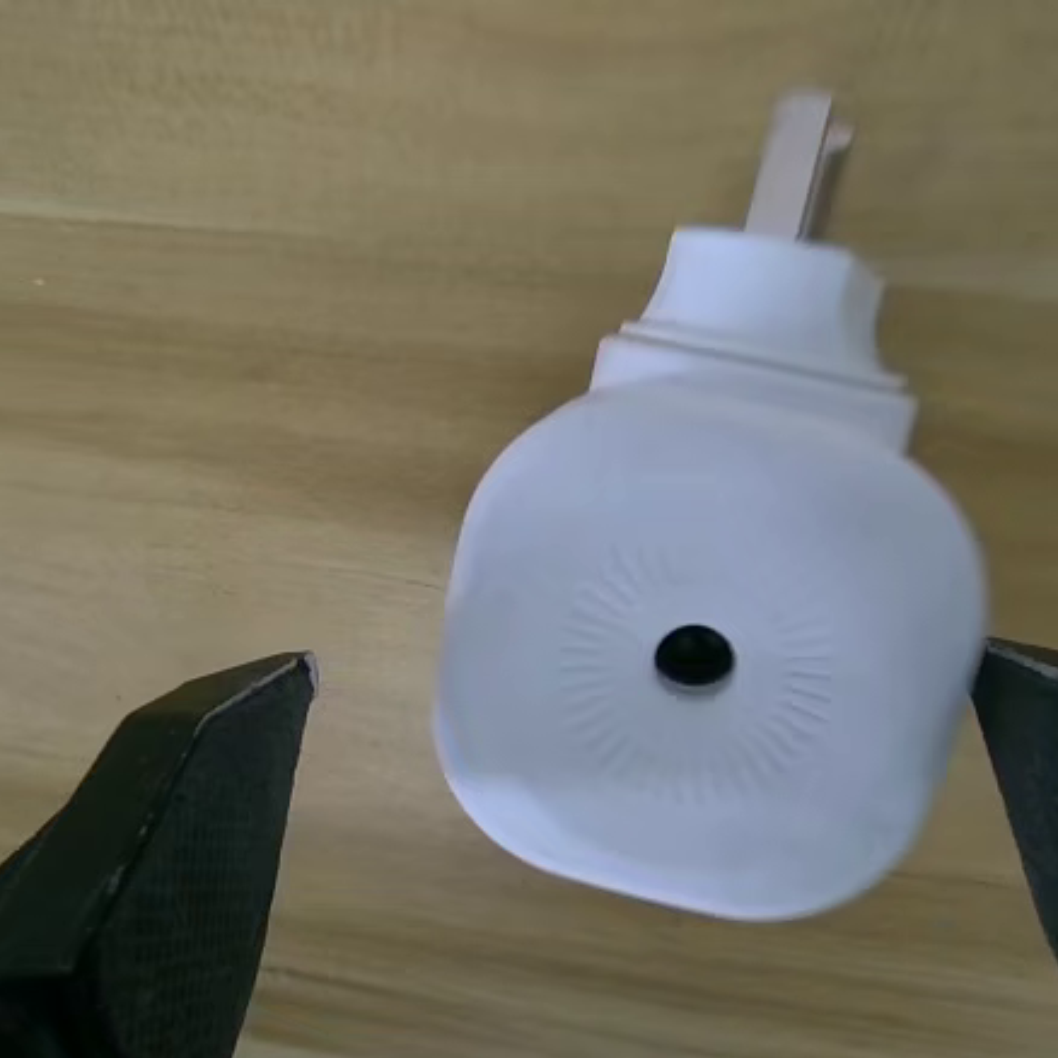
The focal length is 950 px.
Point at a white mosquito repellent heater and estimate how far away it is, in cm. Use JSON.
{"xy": [713, 634], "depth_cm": 9.3}
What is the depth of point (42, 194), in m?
0.137
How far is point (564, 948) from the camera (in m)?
0.157
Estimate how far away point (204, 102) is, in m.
0.131
